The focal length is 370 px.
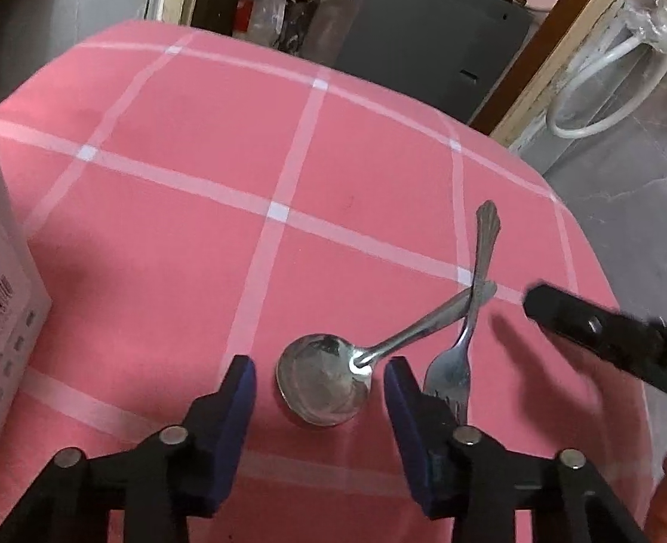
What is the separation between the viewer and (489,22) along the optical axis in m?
0.78

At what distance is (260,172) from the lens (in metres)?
0.17

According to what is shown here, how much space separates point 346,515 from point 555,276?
0.652 ft

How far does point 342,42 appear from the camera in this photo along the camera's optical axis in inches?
32.81

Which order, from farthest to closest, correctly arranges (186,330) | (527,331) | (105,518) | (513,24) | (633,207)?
1. (513,24)
2. (633,207)
3. (527,331)
4. (186,330)
5. (105,518)

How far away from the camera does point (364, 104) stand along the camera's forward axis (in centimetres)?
22.4

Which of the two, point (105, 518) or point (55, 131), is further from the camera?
point (55, 131)

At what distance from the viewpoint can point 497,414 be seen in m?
0.15

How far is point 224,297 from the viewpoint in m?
0.14

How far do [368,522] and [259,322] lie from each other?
85 millimetres

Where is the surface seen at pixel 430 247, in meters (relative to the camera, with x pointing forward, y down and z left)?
(0.188, -0.013, -0.051)

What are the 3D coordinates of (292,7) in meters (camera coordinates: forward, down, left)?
(1.209, -1.070, 0.154)

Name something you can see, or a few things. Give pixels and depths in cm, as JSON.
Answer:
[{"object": "pink-clothed desk", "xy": [183, 191], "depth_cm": 15.1}]

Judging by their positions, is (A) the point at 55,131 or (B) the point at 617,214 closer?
(A) the point at 55,131

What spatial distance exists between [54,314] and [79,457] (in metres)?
0.07

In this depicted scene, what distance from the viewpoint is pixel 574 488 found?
56 mm

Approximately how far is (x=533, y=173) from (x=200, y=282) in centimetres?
28.1

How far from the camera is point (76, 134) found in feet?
0.47
